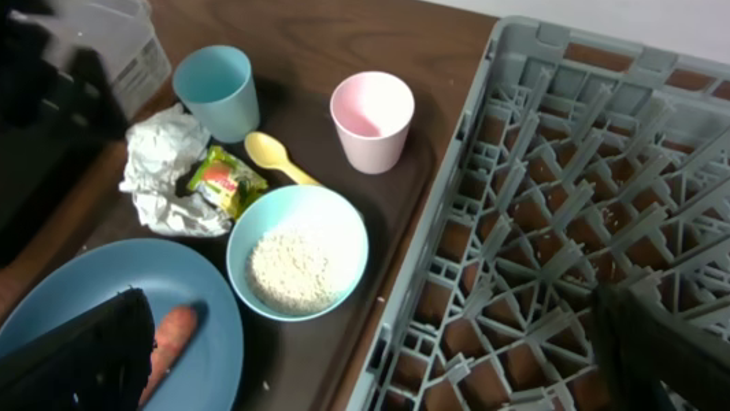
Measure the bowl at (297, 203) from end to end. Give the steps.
Real size ≈ 12.1 cm
Edges: (226, 253), (367, 253)
Size in the image = 367 - 226 = 141 px
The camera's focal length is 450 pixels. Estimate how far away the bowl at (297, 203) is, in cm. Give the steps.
Distance = focal length * real size / size in the image = 450 * 12.1 / 141 = 38.6 cm
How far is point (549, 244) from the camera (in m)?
0.407
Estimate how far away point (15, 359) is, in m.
0.064
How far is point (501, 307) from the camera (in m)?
0.381
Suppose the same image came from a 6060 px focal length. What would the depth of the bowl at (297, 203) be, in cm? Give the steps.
Distance = focal length * real size / size in the image = 6060 * 12.1 / 141 = 520.0 cm
